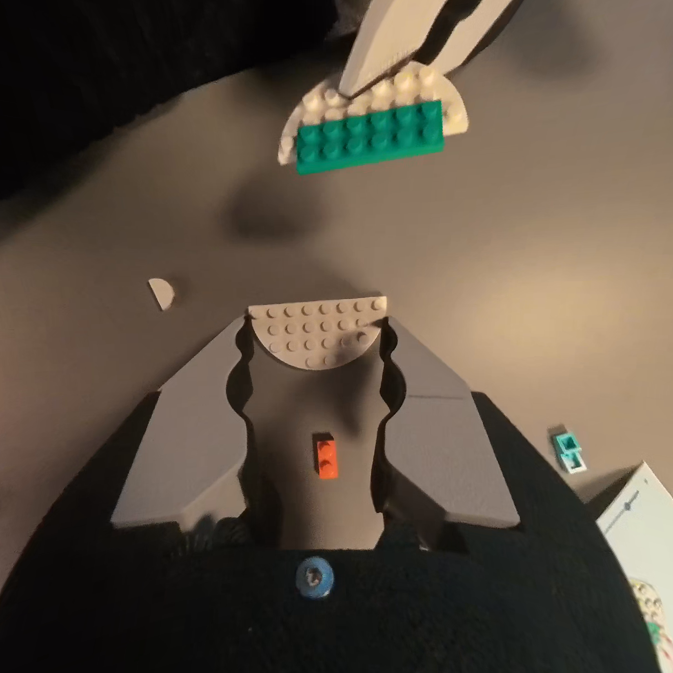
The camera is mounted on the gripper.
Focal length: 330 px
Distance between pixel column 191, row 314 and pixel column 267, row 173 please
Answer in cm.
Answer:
7.9 cm.
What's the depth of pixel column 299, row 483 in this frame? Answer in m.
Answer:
0.145 m.
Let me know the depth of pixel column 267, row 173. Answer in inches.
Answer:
6.5 in.
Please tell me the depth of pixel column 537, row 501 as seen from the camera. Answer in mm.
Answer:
66 mm.
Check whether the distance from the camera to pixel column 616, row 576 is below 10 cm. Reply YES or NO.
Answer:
YES.
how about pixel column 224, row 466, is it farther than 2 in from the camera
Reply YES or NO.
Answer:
YES.
